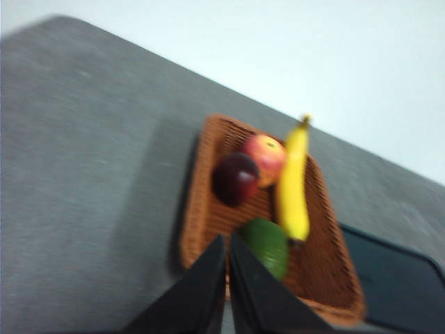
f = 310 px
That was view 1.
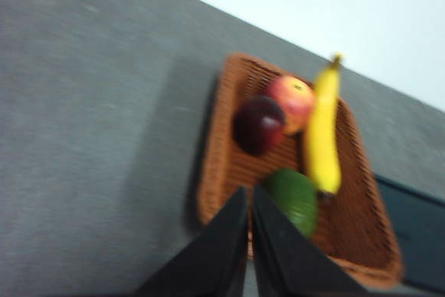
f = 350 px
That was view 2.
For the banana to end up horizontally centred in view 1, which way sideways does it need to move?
left
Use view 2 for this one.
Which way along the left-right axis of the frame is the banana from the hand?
right
